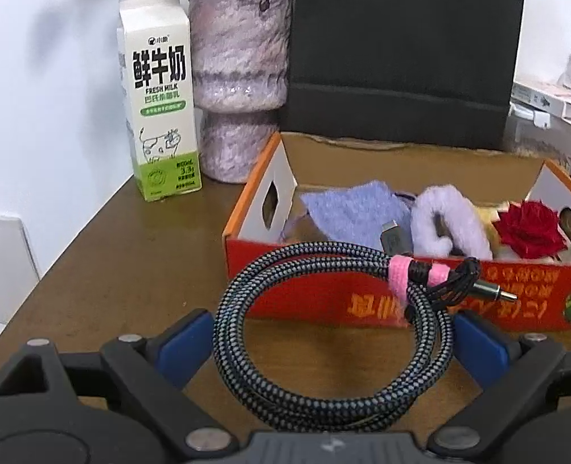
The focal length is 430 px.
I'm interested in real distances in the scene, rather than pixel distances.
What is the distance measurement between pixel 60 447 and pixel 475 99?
1.571ft

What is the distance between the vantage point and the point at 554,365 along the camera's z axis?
7.7cm

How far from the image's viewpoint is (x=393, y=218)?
35.7cm

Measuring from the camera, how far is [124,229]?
0.424 metres

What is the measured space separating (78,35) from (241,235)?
482 mm

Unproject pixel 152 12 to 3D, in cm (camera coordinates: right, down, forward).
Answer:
(-14.7, -22.8, 39.2)

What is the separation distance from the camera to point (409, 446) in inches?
2.29

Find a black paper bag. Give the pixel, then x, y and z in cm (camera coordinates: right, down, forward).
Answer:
(405,37), at (12.5, -20.8, 40.7)

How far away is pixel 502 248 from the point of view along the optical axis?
0.309m

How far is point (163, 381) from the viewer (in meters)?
0.081

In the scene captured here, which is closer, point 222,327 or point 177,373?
point 177,373

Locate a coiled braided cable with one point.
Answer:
(280,381)

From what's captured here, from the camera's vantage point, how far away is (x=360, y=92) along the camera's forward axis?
1.450 ft

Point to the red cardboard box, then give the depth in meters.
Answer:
(337, 296), 0.291 meters

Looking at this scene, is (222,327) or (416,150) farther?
(416,150)

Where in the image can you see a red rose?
[530,228]

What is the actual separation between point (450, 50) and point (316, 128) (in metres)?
0.174

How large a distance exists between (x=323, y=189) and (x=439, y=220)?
0.688ft

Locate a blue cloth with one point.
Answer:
(354, 208)

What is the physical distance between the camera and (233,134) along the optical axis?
1.591 feet

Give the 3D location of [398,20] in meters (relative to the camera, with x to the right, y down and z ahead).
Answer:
(0.115, -0.224, 0.399)

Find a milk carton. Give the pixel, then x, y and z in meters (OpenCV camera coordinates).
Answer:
(160, 99), at (-0.136, -0.138, 0.426)

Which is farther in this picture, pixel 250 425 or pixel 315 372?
pixel 315 372
